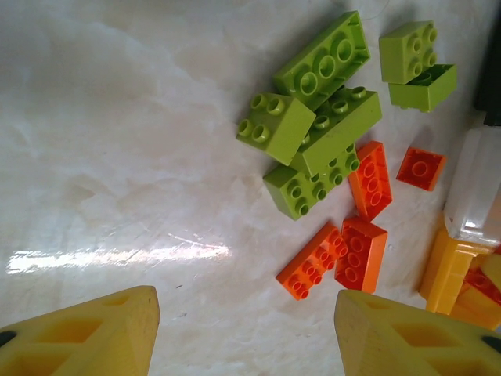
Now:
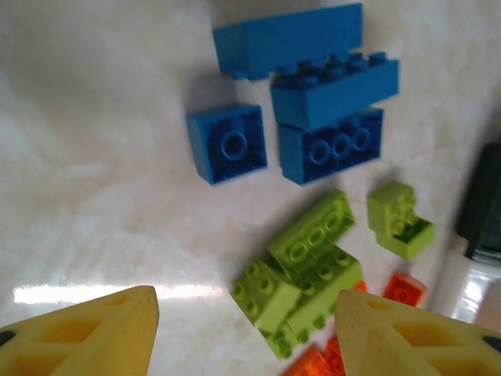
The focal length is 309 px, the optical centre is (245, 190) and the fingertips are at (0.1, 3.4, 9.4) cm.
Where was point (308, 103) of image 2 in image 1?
out of view
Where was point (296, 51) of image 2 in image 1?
out of view
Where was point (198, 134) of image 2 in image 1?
out of view
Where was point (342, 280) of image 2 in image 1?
[358, 117]
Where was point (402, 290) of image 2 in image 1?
[420, 162]
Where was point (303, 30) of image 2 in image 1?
out of view
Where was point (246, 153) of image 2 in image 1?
out of view
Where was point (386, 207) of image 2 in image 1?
[403, 42]
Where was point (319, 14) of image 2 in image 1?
out of view
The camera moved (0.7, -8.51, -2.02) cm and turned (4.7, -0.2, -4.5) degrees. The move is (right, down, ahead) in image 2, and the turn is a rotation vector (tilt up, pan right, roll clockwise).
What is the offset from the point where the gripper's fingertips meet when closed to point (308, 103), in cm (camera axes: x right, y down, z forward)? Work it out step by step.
In image 1: out of view, so can't triangulate
Depth ≈ 14.5 cm
Right of the camera = (x - centre x) × depth / focal length = (308 - 245) × 14.5 / 309 = 3.0 cm
Down from the camera = (y - centre y) × depth / focal length = (103 - 190) × 14.5 / 309 = -4.1 cm
From the fingertips = (right, down, depth) - fingertips = (3.0, -4.1, 14.5) - (0.1, 3.4, 9.4) = (2.9, -7.5, 5.1) cm
Between the fingers? no
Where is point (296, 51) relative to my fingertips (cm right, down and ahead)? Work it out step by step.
In image 1: out of view, so can't triangulate
Depth ≈ 13.3 cm
Right of the camera = (x - centre x) × depth / focal length = (296 - 245) × 13.3 / 309 = 2.2 cm
Down from the camera = (y - centre y) × depth / focal length = (51 - 190) × 13.3 / 309 = -6.0 cm
From the fingertips = (right, down, depth) - fingertips = (2.2, -6.0, 13.3) - (0.1, 3.4, 9.4) = (2.1, -9.4, 3.9) cm
Between the fingers? no
